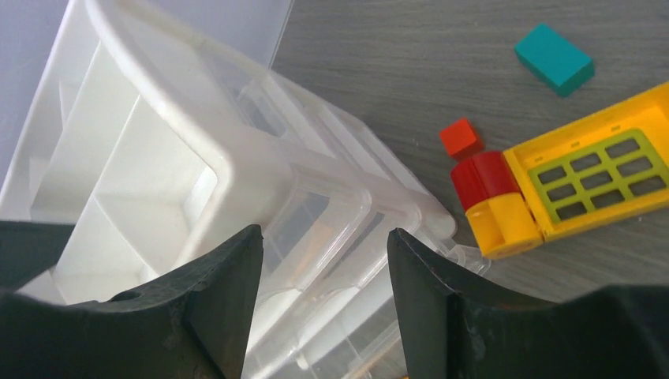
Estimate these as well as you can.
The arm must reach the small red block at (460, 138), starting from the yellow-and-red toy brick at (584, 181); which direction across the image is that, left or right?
Left.
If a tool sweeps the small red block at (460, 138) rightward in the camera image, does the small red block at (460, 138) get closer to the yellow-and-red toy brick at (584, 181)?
Yes.
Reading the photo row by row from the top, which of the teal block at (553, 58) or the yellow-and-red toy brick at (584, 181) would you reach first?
The teal block.
